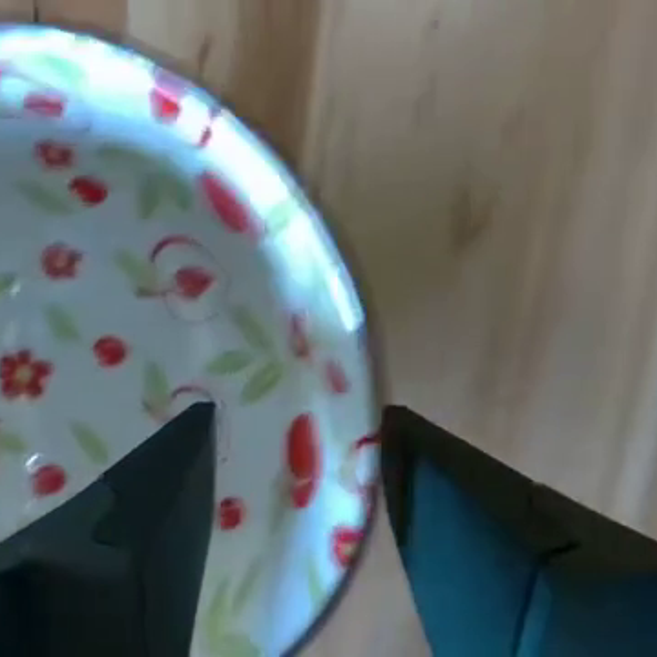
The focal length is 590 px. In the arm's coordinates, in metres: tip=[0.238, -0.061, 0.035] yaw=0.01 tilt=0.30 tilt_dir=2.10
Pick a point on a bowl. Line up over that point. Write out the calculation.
Bowl: at (24, 263)
Going straight down, the gripper lands at: (318, 397)
Error right in the image ~ -0.076 m
Error up in the image ~ 0.034 m
Image right, in the arm's axes = (cos(yaw), sin(yaw)) = (cos(0.01), sin(0.01)) = (1.000, 0.010)
Image up, in the arm's axes = (-sin(yaw), cos(yaw)) = (-0.010, 1.000)
Move = error right * image right + error up * image up = -0.076 * (1.000, 0.010) + 0.034 * (-0.010, 1.000) = (-0.076, 0.033) m
Target = tip + move = (0.238, -0.061) + (-0.076, 0.033) = (0.162, -0.028) m
Length of the move = sqrt((-0.076)**2 + 0.033**2) = 0.083 m
Lined up already (within 0.02 m)? 0.083 >= 0.02, so no
